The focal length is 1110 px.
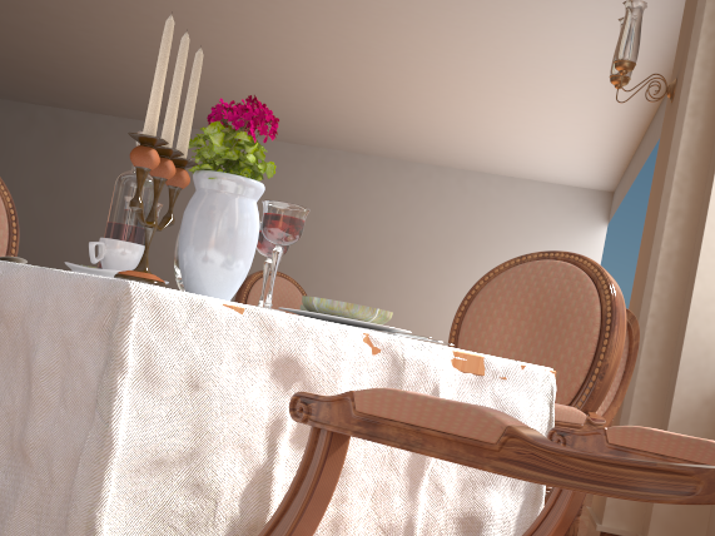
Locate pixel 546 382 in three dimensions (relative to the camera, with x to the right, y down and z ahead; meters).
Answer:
(0.27, 0.16, 1.59)

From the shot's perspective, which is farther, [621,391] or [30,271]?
[621,391]

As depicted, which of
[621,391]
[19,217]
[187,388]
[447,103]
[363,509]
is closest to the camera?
[187,388]

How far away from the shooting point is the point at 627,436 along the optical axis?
4.47 feet

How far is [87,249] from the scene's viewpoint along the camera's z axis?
19.9m

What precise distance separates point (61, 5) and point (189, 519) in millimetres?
12883

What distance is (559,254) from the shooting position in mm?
2313

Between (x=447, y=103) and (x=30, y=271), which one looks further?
(x=447, y=103)

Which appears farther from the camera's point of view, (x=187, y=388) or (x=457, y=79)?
(x=457, y=79)

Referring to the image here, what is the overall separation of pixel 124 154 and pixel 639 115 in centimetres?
992

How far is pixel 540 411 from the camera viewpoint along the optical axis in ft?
5.17

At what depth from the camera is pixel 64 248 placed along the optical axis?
65.3 feet

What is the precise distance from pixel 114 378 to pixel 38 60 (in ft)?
53.6

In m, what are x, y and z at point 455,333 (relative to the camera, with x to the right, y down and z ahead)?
(0.21, 0.14, 2.36)

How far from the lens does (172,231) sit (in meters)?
19.7

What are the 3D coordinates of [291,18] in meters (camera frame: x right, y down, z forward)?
(-0.71, -2.65, 11.99)

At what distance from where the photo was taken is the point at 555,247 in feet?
61.4

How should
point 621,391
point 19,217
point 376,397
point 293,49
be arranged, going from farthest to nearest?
point 19,217
point 293,49
point 621,391
point 376,397

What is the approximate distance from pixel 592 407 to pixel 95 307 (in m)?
1.29

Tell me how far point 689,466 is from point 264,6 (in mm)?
11329

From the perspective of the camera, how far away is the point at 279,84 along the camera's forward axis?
1518 cm

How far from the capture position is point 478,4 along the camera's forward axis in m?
10.5

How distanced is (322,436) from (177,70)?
1.79 feet
